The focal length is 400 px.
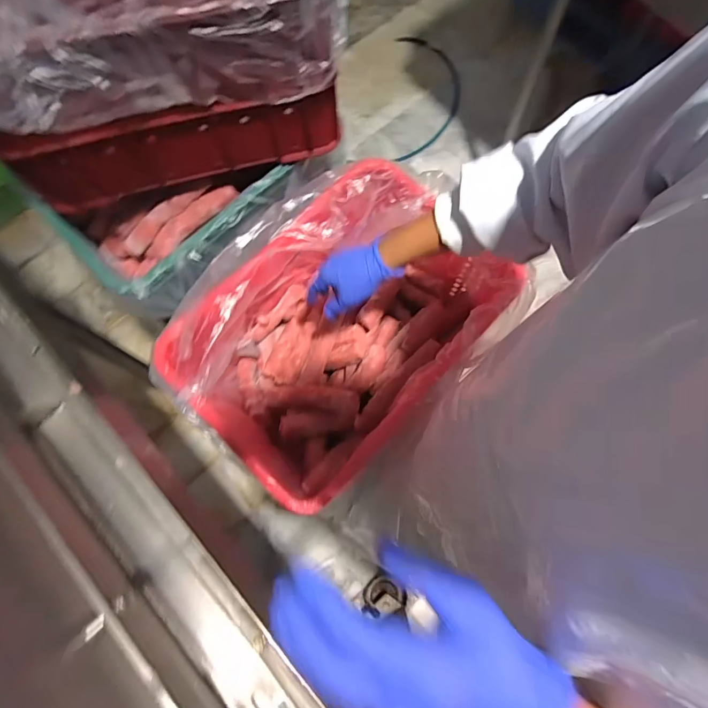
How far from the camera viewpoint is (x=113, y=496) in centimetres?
41.9

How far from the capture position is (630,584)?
0.602 ft

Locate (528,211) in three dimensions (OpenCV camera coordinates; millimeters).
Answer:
(166, -135, 378)

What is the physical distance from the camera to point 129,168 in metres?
0.654

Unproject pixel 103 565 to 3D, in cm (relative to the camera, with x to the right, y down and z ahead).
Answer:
(-22.8, 19.2, 36.6)

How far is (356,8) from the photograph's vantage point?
5.800ft

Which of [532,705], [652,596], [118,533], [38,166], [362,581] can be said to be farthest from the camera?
[362,581]

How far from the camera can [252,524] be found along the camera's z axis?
1.157m

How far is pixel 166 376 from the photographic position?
602 millimetres

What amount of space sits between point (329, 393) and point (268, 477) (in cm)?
17.7

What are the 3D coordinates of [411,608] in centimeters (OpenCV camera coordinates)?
(16.2, 71.4, 111.1)

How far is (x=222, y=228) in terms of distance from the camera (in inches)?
26.24

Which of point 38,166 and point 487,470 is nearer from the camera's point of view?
point 487,470

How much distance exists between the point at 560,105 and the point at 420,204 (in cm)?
151.6

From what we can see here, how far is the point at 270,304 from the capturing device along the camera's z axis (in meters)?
0.733

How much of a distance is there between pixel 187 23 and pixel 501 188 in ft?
1.292

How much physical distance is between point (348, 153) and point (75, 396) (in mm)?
1480

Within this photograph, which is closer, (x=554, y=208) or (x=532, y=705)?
(x=532, y=705)

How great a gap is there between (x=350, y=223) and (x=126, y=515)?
20.49 inches

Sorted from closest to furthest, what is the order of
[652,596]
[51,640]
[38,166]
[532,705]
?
[652,596] < [532,705] < [51,640] < [38,166]

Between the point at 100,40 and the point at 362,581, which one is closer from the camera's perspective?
the point at 100,40

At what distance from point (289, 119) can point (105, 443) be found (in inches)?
20.25

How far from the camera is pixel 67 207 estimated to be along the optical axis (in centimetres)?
65.9
